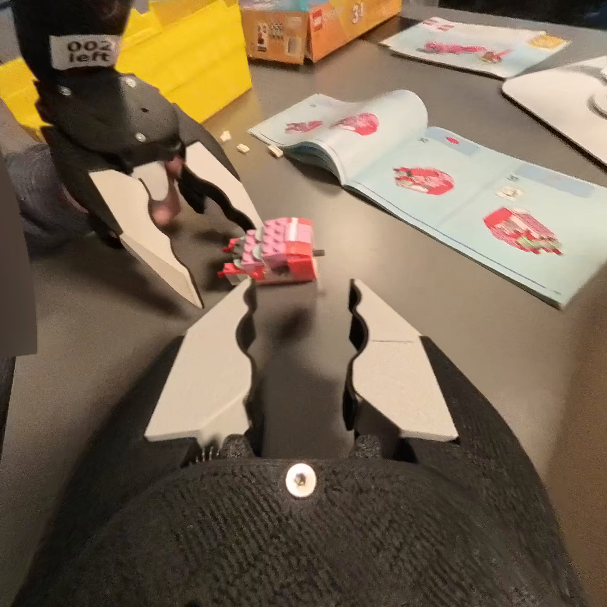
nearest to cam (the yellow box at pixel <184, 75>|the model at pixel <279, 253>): model
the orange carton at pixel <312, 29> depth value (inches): 15.7
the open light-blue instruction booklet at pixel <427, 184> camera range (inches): 9.2
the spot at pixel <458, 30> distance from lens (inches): 15.7
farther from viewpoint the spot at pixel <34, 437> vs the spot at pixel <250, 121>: spot at pixel <250, 121>
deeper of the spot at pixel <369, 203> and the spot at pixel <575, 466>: spot at pixel <369, 203>
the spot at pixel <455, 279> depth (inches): 7.1
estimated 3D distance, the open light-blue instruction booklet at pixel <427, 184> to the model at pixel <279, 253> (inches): 6.6
